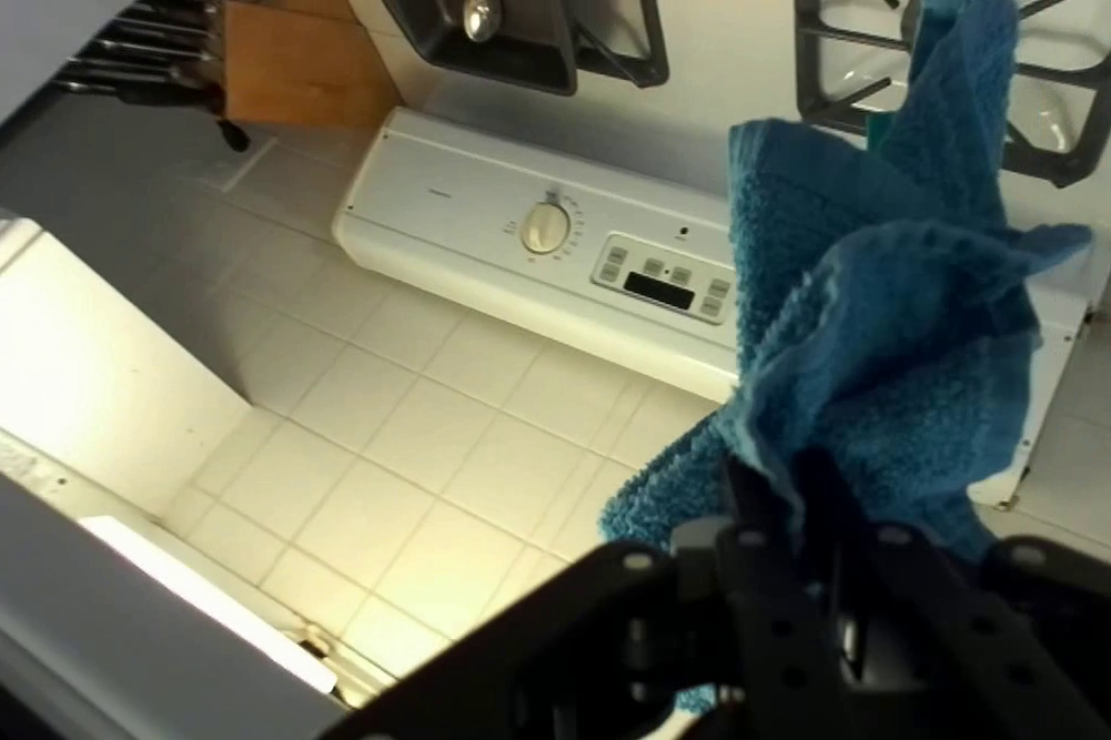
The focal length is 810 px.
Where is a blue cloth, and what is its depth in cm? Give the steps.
Pixel: (895, 334)
Edges: (732, 244), (1039, 344)
Apparent size = sqrt((1039 - 732)^2 + (344 - 244)^2) = 323 px
Physical size: about 6.4 cm
Distance from the camera = focal length * physical size / apparent size = 810 * 6.4 / 323 = 16.0 cm
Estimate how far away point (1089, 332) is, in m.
0.79
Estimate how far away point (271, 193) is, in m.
1.12
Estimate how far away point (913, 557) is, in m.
0.12
